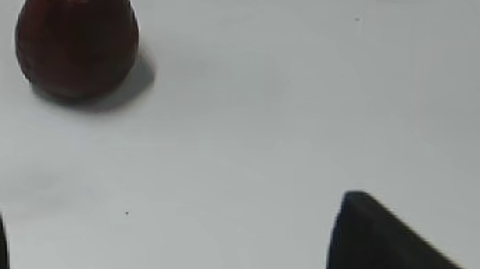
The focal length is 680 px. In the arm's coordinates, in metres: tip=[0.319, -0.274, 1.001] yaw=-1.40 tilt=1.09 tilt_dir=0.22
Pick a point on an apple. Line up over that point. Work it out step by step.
Apple: at (76, 28)
Going straight down, the gripper lands: below the image
Error right in the image ≈ -0.057 m
Error up in the image ≈ 0.197 m
Image right, in the arm's axes = (cos(yaw), sin(yaw)) = (cos(-1.40), sin(-1.40)) = (0.170, -0.985)
Image up, in the arm's axes = (-sin(yaw), cos(yaw)) = (0.985, 0.170)
Move = error right × image right + error up × image up = -0.057 × (0.170, -0.985) + 0.197 × (0.985, 0.170) = (0.184, 0.090) m
New position = tip + move = (0.319, -0.274) + (0.184, 0.090) = (0.503, -0.184) m
Distance to move = √(0.184² + 0.090²) = 0.205 m
Lined up before moving (within 0.02 m)? 0.205 ≥ 0.02, so no
